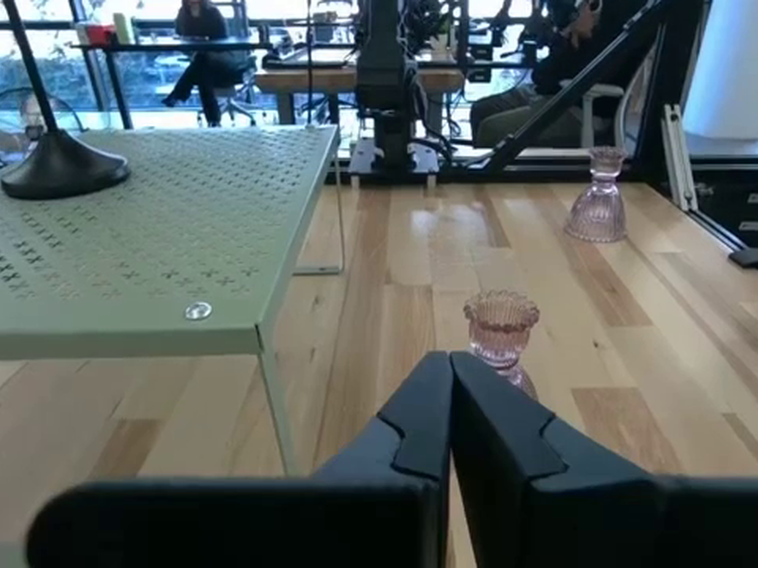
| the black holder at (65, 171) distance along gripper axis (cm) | 21.8 |
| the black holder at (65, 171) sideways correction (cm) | left by 21.8 |
